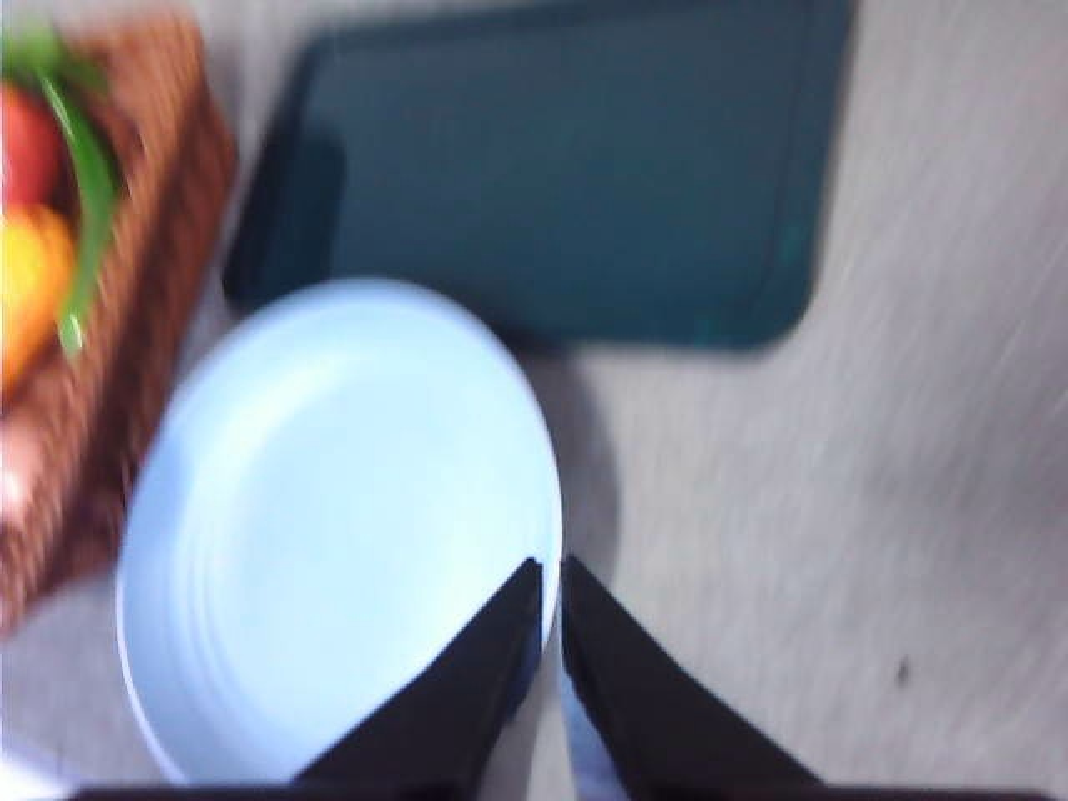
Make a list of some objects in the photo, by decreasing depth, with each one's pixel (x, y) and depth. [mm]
green chili pepper: [27, 54], 354 mm
red fruit: [30, 137], 343 mm
green chili pepper: [95, 184], 341 mm
orange fruit: [37, 251], 335 mm
brown wicker basket: [89, 423], 297 mm
dark green tray: [613, 169], 280 mm

